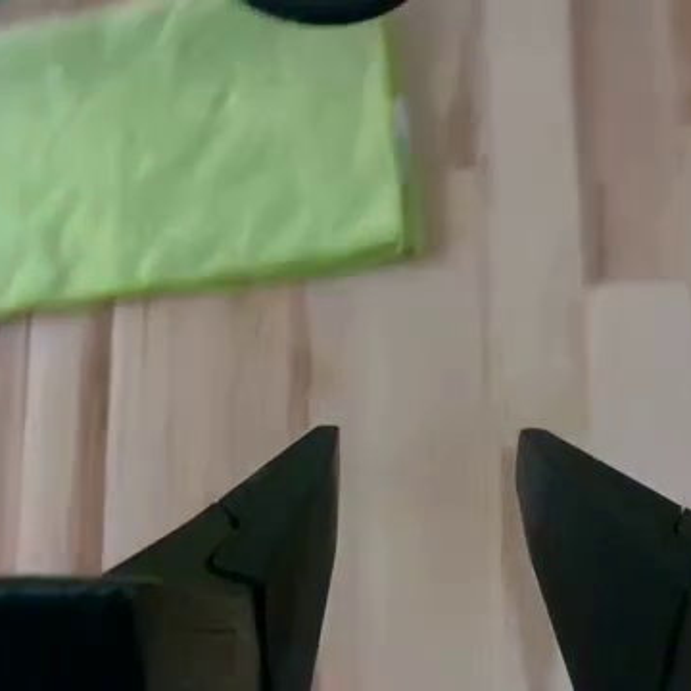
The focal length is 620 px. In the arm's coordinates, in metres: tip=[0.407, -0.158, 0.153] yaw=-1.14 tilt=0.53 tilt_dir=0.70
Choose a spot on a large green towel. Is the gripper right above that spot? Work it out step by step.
Large green towel: at (137, 150)
Going straight down, the gripper lands at: (467, 455)
Offset right in the image ≈ -0.161 m
Offset up in the image ≈ 0.152 m
Image right, in the arm's axes = (cos(yaw), sin(yaw)) = (cos(-1.14), sin(-1.14)) = (0.418, -0.909)
Image up, in the arm's axes = (-sin(yaw), cos(yaw)) = (0.909, 0.418)
Move = offset right · image right + offset up · image up = -0.161 · (0.418, -0.909) + 0.152 · (0.909, 0.418) = (0.071, 0.210) m
Goal = tip + move = (0.407, -0.158) + (0.071, 0.210) = (0.478, 0.052) m
Length of the move = √(0.071² + 0.210²) = 0.222 m
Lined up (within 0.02 m)? 0.222 ≥ 0.02, so no
